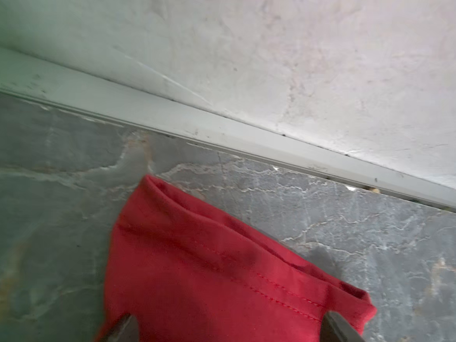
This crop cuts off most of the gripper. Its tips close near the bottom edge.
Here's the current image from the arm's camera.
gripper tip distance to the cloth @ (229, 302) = 1.8 centimeters
